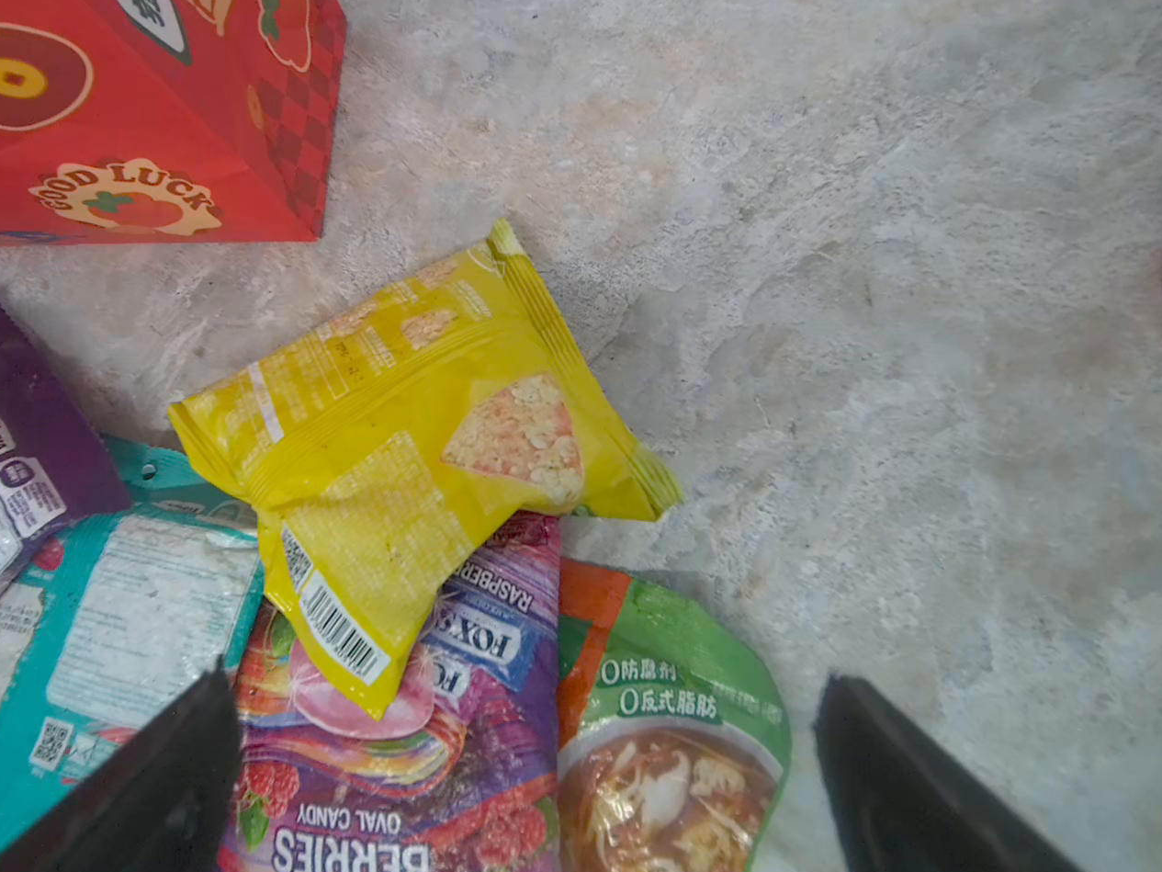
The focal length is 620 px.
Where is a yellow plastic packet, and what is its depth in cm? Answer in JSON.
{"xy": [434, 415], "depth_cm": 18.5}
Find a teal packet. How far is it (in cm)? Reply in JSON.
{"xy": [133, 599], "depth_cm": 20.7}
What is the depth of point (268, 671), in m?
0.204
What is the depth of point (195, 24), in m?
0.201
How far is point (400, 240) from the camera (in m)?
0.270
